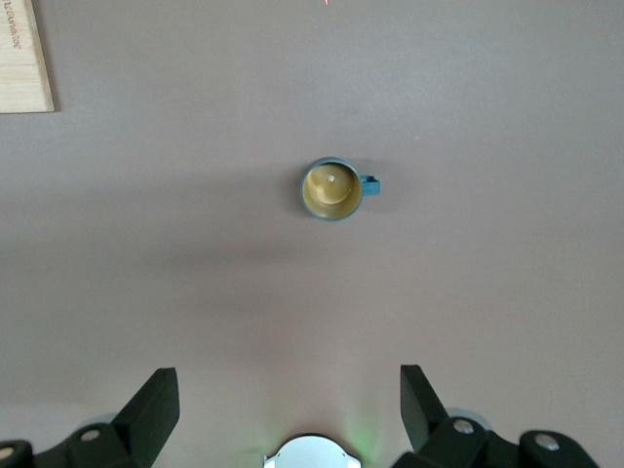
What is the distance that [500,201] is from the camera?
1.921 ft

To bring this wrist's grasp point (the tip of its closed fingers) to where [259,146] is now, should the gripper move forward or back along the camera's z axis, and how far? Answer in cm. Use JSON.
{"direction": "forward", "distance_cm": 41.2}

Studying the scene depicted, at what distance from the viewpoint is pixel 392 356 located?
66.9 cm

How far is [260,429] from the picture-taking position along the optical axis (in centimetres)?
72.5

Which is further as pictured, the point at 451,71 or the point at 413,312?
the point at 413,312

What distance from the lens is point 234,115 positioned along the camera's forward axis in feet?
1.850

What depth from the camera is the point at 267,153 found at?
0.578 meters

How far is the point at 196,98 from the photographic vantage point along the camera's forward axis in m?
0.559

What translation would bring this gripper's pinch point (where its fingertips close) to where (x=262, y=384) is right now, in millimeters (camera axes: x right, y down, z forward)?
(-85, 216, 532)

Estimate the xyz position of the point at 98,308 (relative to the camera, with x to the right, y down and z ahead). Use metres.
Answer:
(-0.382, 0.130, 0.664)

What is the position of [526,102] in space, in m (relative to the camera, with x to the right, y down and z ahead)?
(0.308, -0.193, 0.544)

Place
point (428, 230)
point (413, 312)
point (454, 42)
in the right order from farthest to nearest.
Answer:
point (413, 312), point (428, 230), point (454, 42)

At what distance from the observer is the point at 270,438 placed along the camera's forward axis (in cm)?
73.0

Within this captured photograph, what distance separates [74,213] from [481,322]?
706 mm

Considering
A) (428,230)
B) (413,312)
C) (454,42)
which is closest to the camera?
(454,42)

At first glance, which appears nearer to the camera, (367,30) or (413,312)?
(367,30)

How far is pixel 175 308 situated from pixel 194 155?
26.9 cm

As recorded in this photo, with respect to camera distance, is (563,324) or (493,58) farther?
(563,324)

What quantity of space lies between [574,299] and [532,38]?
0.419m

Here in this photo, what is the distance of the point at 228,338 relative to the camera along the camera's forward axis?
2.202 feet

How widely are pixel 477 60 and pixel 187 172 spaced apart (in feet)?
1.504

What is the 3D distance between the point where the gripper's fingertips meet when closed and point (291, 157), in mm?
453

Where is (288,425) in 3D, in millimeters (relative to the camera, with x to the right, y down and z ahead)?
(-51, 365, 720)

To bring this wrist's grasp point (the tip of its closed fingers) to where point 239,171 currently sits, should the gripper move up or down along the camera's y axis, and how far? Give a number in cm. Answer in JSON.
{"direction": "up", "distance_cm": 16.0}

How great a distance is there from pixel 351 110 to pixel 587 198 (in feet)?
1.281

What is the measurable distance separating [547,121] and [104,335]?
814 millimetres

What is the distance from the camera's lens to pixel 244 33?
53.2cm
